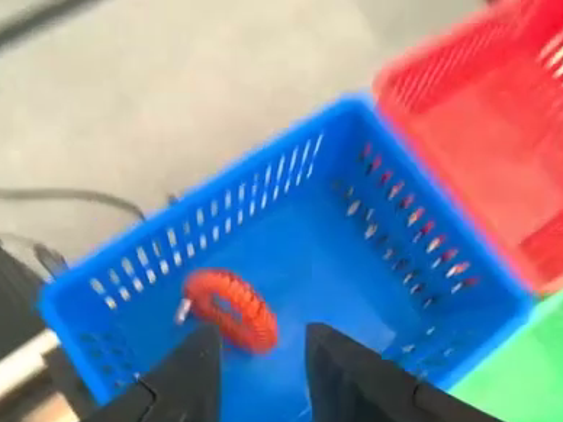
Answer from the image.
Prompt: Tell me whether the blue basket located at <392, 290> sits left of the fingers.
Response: nope

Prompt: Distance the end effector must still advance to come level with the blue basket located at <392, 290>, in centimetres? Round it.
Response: about 12 cm

